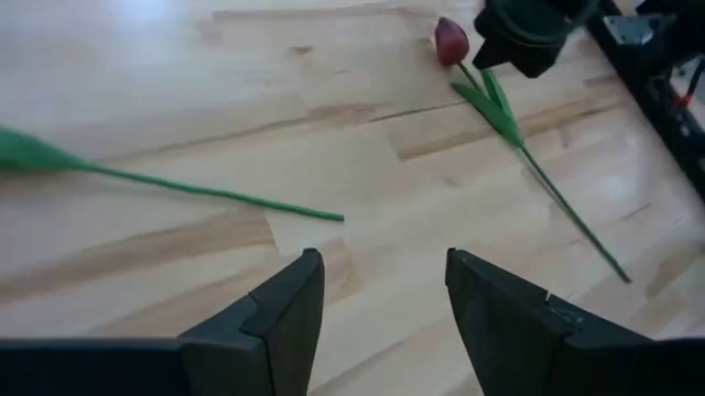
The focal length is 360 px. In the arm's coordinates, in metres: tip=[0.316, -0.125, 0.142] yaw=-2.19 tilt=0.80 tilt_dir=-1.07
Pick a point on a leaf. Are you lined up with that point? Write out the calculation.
Leaf: pixel (498, 119)
Going straight down, the gripper lands at: (280, 302)
Offset right in the picture: about 0.217 m
Offset up in the picture: about 0.194 m
Picture right, in the arm's axes = (cos(yaw), sin(yaw)) = (cos(-2.19), sin(-2.19)) = (-0.580, -0.814)
Picture up, in the arm's axes = (-sin(yaw), cos(yaw)) = (0.814, -0.580)
Move = offset right * picture right + offset up * picture up = 0.217 * (-0.580, -0.814) + 0.194 * (0.814, -0.580) = (0.032, -0.289) m
New position = tip + move = (0.316, -0.125) + (0.032, -0.289) = (0.348, -0.414) m
Distance to move = sqrt(0.032^2 + (-0.289)^2) = 0.291 m
Lined up (within 0.02 m)? 0.291 >= 0.02, so no
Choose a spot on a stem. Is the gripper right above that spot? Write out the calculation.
Stem: pixel (554, 191)
Going straight down, the gripper lands at: (280, 302)
Offset right in the picture: about 0.284 m
Offset up in the picture: about 0.122 m
Picture right, in the arm's axes = (cos(yaw), sin(yaw)) = (cos(-2.19), sin(-2.19)) = (-0.580, -0.814)
Picture up, in the arm's axes = (-sin(yaw), cos(yaw)) = (0.814, -0.580)
Move = offset right * picture right + offset up * picture up = 0.284 * (-0.580, -0.814) + 0.122 * (0.814, -0.580) = (-0.065, -0.302) m
New position = tip + move = (0.316, -0.125) + (-0.065, -0.302) = (0.251, -0.427) m
Distance to move = sqrt((-0.065)^2 + (-0.302)^2) = 0.309 m
Lined up (within 0.02 m)? 0.309 >= 0.02, so no
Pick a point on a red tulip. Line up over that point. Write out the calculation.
Red tulip: pixel (452, 37)
Going straight down, the gripper lands at: (280, 302)
Offset right in the picture: about 0.151 m
Offset up in the picture: about 0.264 m
Picture right, in the arm's axes = (cos(yaw), sin(yaw)) = (cos(-2.19), sin(-2.19)) = (-0.580, -0.814)
Picture up, in the arm's axes = (-sin(yaw), cos(yaw)) = (0.814, -0.580)
Move = offset right * picture right + offset up * picture up = 0.151 * (-0.580, -0.814) + 0.264 * (0.814, -0.580) = (0.127, -0.276) m
New position = tip + move = (0.316, -0.125) + (0.127, -0.276) = (0.443, -0.401) m
Distance to move = sqrt(0.127^2 + (-0.276)^2) = 0.304 m
Lined up before moving (within 0.02 m)? 0.304 >= 0.02, so no
